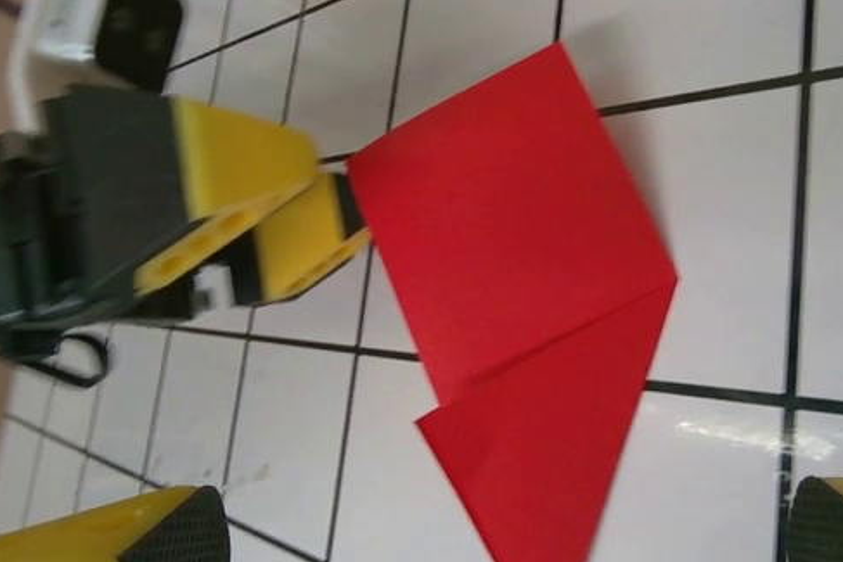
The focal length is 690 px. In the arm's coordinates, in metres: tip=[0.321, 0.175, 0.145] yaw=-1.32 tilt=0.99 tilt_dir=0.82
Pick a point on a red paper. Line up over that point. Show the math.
Red paper: pixel (530, 267)
Spot straight below the gripper: (811, 497)
Error right in the picture ~ -0.077 m
Error up in the picture ~ 0.079 m
Picture right, in the arm's axes = (cos(yaw), sin(yaw)) = (cos(-1.32), sin(-1.32)) = (0.248, -0.969)
Picture up, in the arm's axes = (-sin(yaw), cos(yaw)) = (0.969, 0.248)
Move = error right * picture right + error up * picture up = -0.077 * (0.248, -0.969) + 0.079 * (0.969, 0.248) = (0.057, 0.094) m
Target = tip + move = (0.321, 0.175) + (0.057, 0.094) = (0.378, 0.269) m
Distance to move = sqrt(0.057**2 + 0.094**2) = 0.110 m
Lined up before moving (within 0.02 m)? 0.110 >= 0.02, so no
